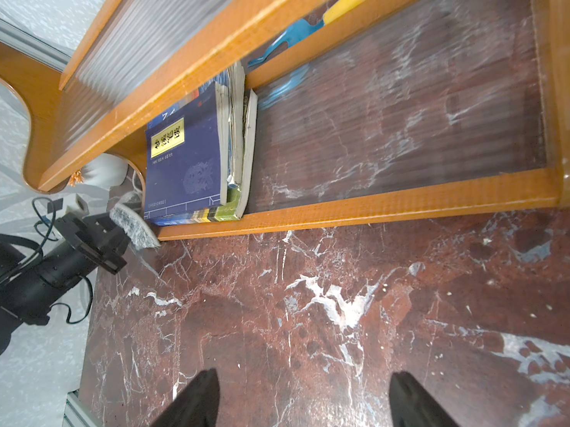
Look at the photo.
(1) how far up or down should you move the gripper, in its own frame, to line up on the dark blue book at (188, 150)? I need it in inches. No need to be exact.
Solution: Up: 1 inch.
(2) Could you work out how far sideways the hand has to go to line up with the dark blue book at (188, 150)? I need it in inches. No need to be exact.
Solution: Left: 6 inches.
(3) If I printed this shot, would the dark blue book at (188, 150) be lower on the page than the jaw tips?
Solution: No.
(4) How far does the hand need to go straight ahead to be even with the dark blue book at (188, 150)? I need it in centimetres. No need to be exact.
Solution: 28 centimetres.
